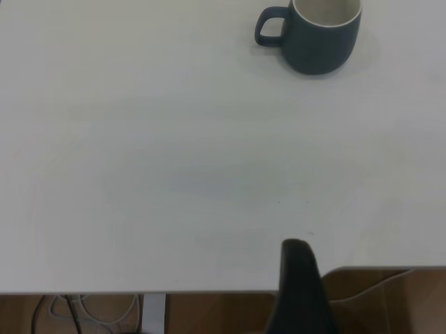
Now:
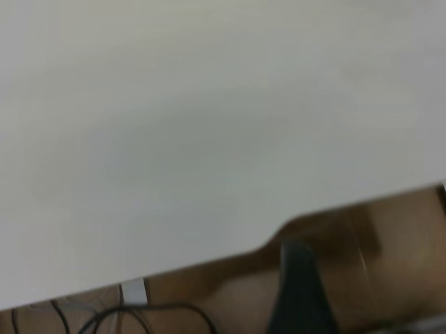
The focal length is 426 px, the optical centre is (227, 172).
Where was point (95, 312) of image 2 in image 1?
[111, 332]
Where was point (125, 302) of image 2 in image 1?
[142, 330]
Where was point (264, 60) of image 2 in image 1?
[338, 115]
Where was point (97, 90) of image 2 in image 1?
[180, 112]
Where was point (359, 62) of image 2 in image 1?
[431, 134]
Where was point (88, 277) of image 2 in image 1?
[135, 277]
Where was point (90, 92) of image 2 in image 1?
[175, 112]
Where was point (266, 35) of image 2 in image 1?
[344, 93]
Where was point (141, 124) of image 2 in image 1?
[213, 149]
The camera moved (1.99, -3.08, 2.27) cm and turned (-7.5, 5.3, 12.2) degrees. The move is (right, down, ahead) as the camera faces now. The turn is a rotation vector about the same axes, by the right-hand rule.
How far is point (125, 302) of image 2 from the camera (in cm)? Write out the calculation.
Match in image 1: (142, 330)
Lens distortion: small
Corrected for the turn = (142, 330) rotated by (7.5, -5.3, -12.2) degrees = (134, 290)
Parallax in y = 290 - 302 = -12 px
Pixels from centre = 290 - 172 = 118 px
Depth = (focal length × move down - pixels from centre × move ahead) / parallax = (426 × (-3.08) - 118 × 2.27) / (-12) = (-1312.08 - 267.86) / (-12) = -1579.94 / (-12) = 131.7 cm
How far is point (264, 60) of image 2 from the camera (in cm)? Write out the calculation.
Match in image 1: (338, 115)
Lens distortion: small
Corrected for the turn = (338, 115) rotated by (7.5, -5.3, -12.2) degrees = (279, 40)
Parallax in y = 40 - 60 = -20 px
Pixels from centre = 40 - 172 = -132 px
Depth = (focal length × move down - pixels from centre × move ahead) / parallax = (426 × (-3.08) - (-132) × 2.27) / (-20) = (-1312.08 - (-299.64)) / (-20) = -1012.44 / (-20) = 50.6 cm
